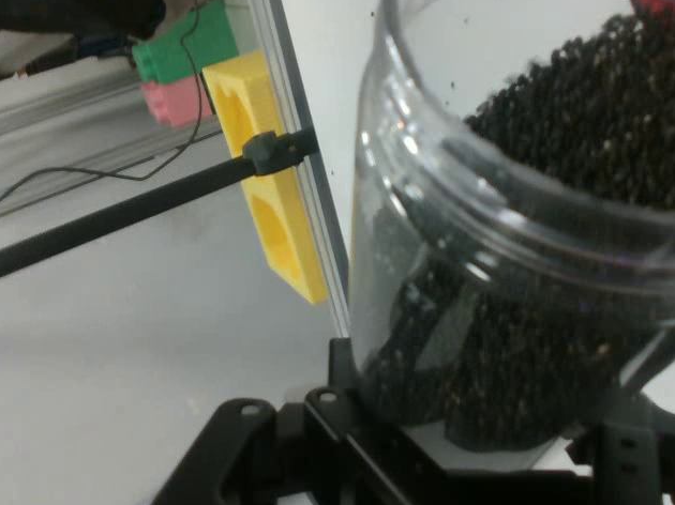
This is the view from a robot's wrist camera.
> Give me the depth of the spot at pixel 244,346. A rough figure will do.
I'd estimate 1.04 metres.
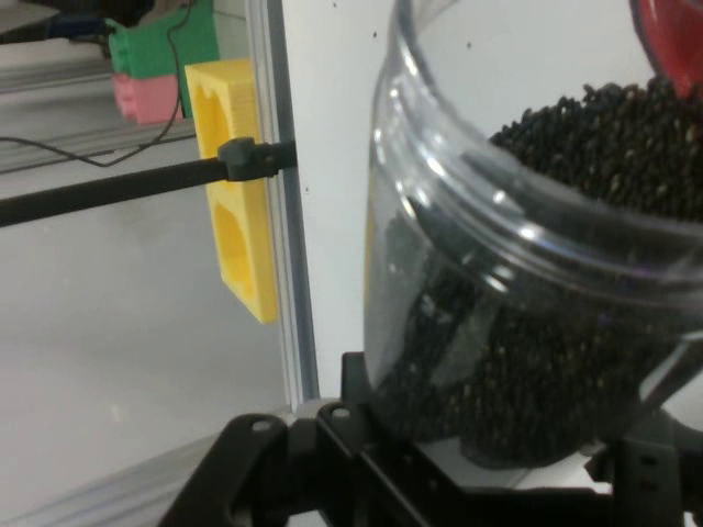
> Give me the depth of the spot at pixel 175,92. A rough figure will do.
I'd estimate 1.87 metres.
